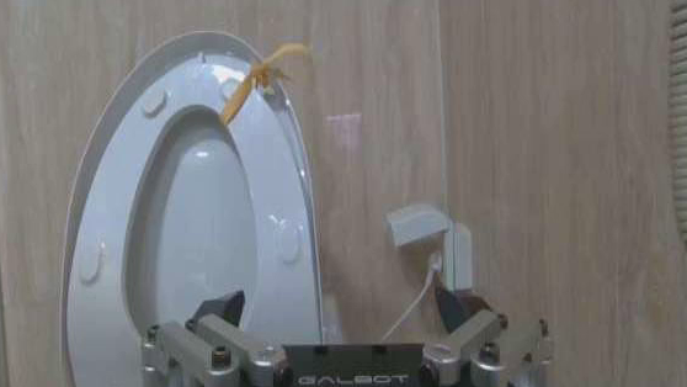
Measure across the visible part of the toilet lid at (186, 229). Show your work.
Actual size ≈ 37.9 cm
Edges: (67, 238), (313, 221)
Size in pixels = √((313 - 67)² + (238 - 221)²) = 247 px
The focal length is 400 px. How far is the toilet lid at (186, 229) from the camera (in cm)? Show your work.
Depth = focal length × actual size / size in pixels = 400 × 37.9 / 247 = 61.4 cm
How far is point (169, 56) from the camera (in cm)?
69.6
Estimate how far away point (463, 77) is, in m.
0.825
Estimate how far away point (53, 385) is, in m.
0.951
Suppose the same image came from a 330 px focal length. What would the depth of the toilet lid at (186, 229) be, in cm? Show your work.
Depth = focal length × actual size / size in pixels = 330 × 37.9 / 247 = 50.6 cm
